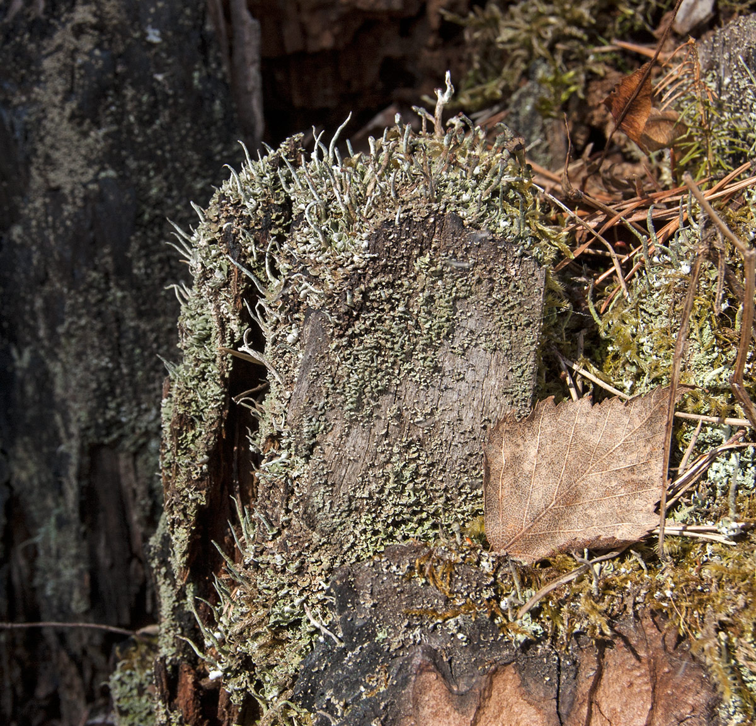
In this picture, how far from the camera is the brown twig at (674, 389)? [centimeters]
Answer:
Close to 17.7 centimetres.
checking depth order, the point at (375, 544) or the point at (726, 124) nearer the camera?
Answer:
The point at (375, 544), by the look of it.
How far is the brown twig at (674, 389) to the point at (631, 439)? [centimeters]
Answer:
1.4 centimetres or so.
